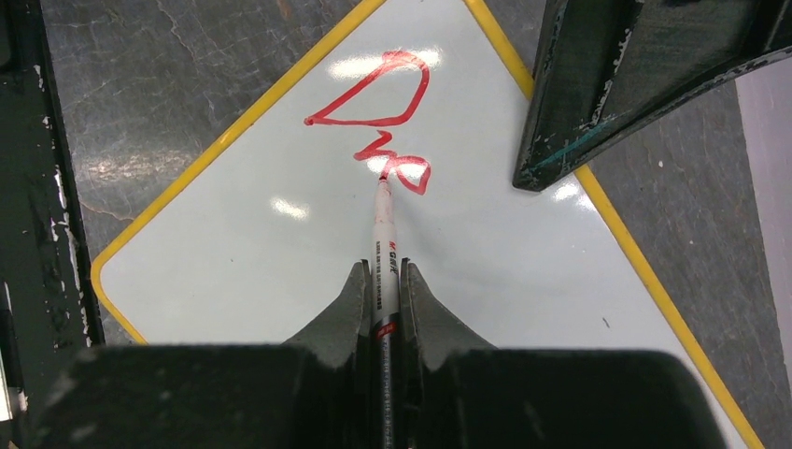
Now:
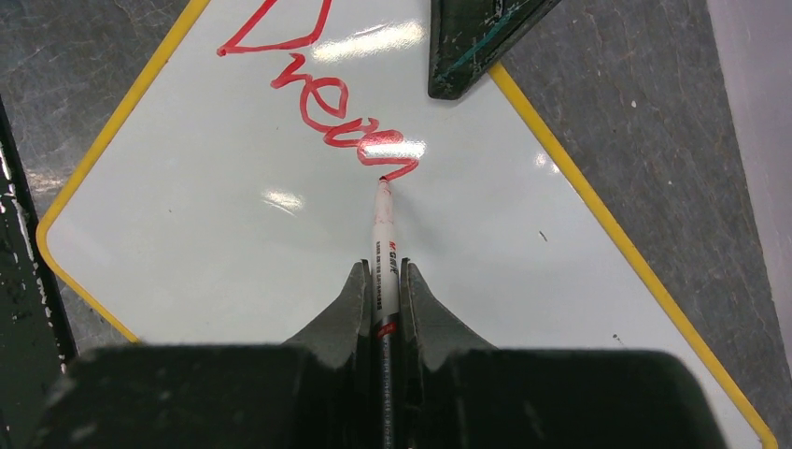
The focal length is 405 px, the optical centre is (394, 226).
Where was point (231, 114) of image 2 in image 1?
[309, 179]
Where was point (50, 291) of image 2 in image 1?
[92, 321]
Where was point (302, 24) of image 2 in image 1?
[393, 106]
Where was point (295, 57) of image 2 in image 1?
[382, 134]
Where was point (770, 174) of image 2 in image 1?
[787, 239]
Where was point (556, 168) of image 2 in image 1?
[626, 262]
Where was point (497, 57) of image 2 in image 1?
[587, 160]
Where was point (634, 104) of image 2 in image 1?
[661, 164]
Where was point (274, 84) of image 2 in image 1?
[357, 156]
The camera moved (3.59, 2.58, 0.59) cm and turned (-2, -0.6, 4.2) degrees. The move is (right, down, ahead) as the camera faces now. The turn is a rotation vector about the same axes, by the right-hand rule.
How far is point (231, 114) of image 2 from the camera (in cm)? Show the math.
Same point in image 1: (309, 179)
Lens distortion: small
Corrected for the turn = (309, 179) rotated by (2, 0.6, -4.2) degrees = (309, 171)
Parallax in x = 309 - 231 = 78 px
Pixels from centre = 309 - 394 = -85 px
Depth = (focal length * move right - pixels from centre * move ahead) / parallax = (405 * 3.59 - (-85) * 0.59) / 78 = (1453.95 - (-50.15)) / 78 = 1504.1 / 78 = 19.3 cm
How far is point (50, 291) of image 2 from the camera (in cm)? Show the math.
Same point in image 1: (92, 321)
Lens distortion: small
Corrected for the turn = (92, 321) rotated by (2, 0.6, -4.2) degrees = (108, 327)
Parallax in x = 108 - 50 = 58 px
Pixels from centre = 108 - 394 = -286 px
Depth = (focal length * move right - pixels from centre * move ahead) / parallax = (405 * 3.59 - (-286) * 0.59) / 58 = (1453.95 - (-168.74)) / 58 = 1622.69 / 58 = 28.0 cm
